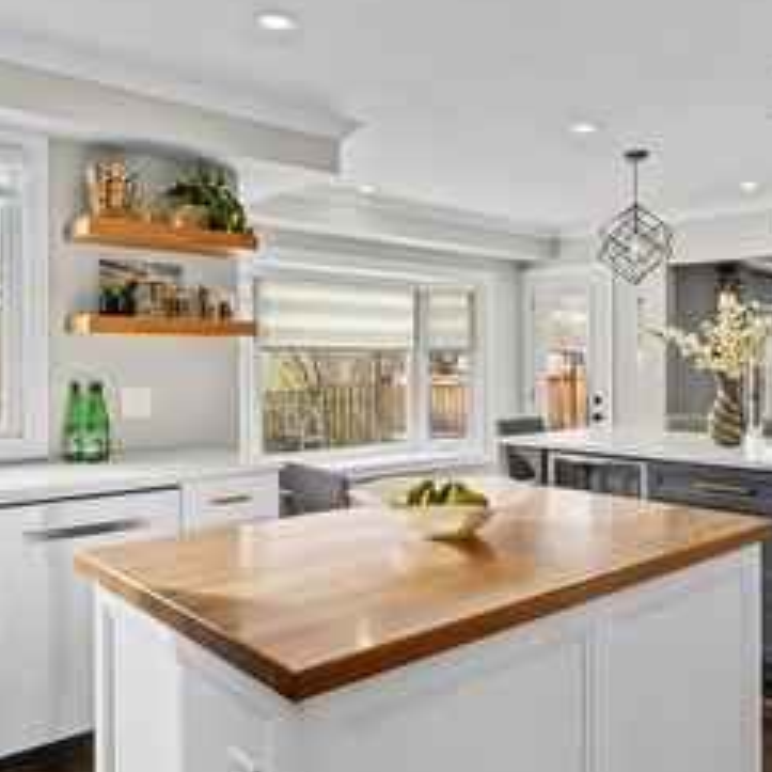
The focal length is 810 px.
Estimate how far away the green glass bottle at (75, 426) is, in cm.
318.9
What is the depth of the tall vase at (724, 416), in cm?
374.6
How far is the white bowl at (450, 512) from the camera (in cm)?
167.1
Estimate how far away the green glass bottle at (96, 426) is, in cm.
320.9
